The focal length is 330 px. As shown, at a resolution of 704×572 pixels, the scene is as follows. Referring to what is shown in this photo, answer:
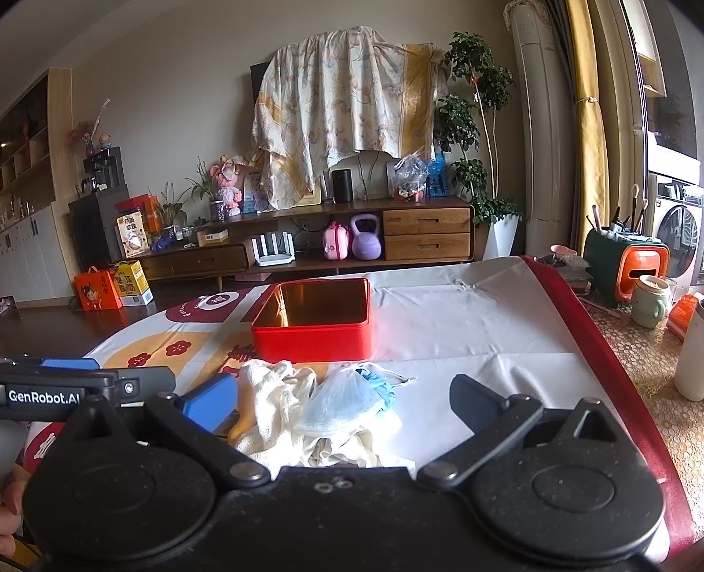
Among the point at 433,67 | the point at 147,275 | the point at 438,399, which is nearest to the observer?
the point at 438,399

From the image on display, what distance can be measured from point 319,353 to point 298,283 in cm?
19.6

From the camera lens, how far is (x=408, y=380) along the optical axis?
0.423 m

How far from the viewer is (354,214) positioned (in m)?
1.859

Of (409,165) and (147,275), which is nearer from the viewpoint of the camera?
(409,165)

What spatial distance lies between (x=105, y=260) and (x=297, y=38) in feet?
6.903

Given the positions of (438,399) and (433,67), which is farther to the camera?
(433,67)

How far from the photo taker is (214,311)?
2.264 ft

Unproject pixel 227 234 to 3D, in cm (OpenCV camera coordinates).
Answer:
(-75.5, -42.0, 198.8)

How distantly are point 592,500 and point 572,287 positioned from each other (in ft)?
2.283

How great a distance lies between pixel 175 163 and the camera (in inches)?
79.40

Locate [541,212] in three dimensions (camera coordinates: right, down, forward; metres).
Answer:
(1.125, -0.501, 1.592)

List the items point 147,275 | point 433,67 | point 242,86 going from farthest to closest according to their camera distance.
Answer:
1. point 147,275
2. point 242,86
3. point 433,67

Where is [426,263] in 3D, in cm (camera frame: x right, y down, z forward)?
(49.6, -22.3, 196.7)

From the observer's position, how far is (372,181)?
6.597ft

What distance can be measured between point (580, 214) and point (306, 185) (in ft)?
5.263

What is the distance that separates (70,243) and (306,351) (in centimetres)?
292.1

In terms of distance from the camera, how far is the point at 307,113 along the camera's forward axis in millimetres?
1742

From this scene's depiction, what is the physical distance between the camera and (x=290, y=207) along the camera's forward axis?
78.80 inches

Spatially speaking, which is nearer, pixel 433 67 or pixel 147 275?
pixel 433 67

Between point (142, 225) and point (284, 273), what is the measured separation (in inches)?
45.77

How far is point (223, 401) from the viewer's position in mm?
117

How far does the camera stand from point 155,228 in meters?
2.158
